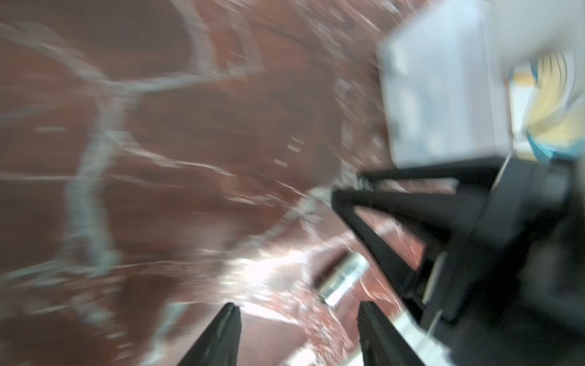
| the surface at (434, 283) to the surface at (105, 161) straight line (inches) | 6 |
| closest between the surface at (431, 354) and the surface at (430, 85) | surface at (430, 85) |
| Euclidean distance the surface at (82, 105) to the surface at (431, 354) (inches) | 15 |
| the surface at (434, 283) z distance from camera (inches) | 4 |
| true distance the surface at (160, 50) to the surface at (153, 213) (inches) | 3 |
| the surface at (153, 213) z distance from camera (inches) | 5 |
